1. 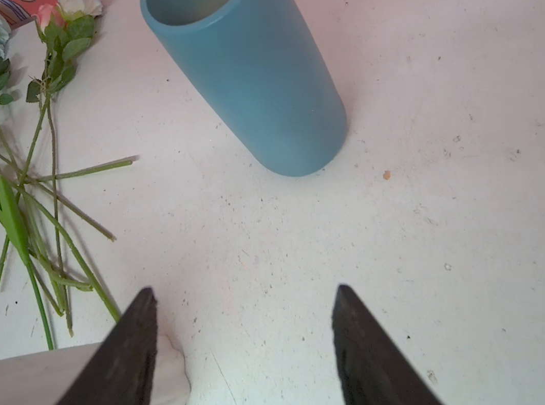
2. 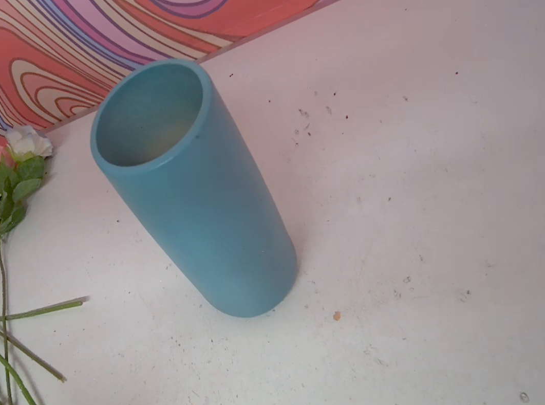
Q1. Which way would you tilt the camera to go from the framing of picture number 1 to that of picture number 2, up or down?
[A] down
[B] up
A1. B

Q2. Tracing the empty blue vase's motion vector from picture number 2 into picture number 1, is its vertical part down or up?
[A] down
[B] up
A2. B

